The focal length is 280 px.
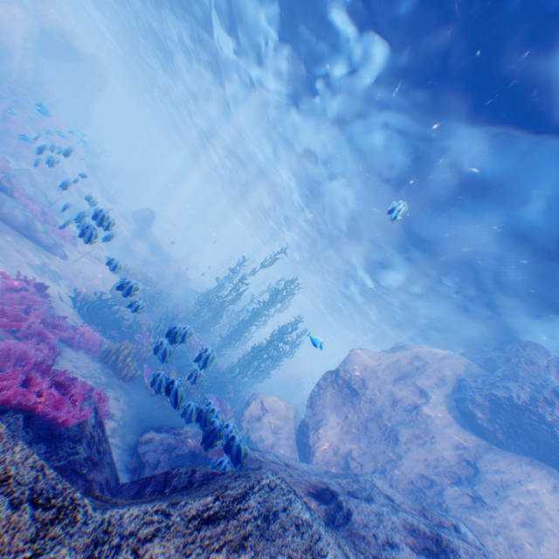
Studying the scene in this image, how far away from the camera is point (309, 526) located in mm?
2465

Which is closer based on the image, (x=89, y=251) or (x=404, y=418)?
(x=404, y=418)

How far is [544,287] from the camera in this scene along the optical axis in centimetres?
934

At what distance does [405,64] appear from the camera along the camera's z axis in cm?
788

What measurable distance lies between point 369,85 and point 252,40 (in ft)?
22.2

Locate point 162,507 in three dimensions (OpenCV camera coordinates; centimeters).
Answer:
(-84, 165, 203)

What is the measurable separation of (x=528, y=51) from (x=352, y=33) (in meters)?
4.90

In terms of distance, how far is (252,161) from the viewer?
23594mm

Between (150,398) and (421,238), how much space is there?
12557mm

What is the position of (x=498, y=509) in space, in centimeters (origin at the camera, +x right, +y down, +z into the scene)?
(618, 650, 790)

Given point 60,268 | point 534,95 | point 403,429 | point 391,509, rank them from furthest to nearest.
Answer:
point 60,268 > point 403,429 > point 534,95 > point 391,509

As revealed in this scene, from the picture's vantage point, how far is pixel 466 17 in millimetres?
6133

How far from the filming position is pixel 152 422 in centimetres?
768

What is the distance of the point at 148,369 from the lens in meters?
9.87

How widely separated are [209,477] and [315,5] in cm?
1267

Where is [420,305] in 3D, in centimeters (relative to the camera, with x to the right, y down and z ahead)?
(879, 161, 1742)

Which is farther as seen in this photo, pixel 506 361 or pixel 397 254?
pixel 397 254

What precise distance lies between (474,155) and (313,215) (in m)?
13.6

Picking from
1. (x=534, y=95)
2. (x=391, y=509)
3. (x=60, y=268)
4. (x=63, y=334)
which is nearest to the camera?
(x=391, y=509)

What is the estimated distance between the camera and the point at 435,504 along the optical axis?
27.7 ft

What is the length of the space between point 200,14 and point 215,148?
52.8 ft

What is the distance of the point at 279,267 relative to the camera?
2077 inches

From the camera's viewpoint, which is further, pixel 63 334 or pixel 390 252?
pixel 390 252
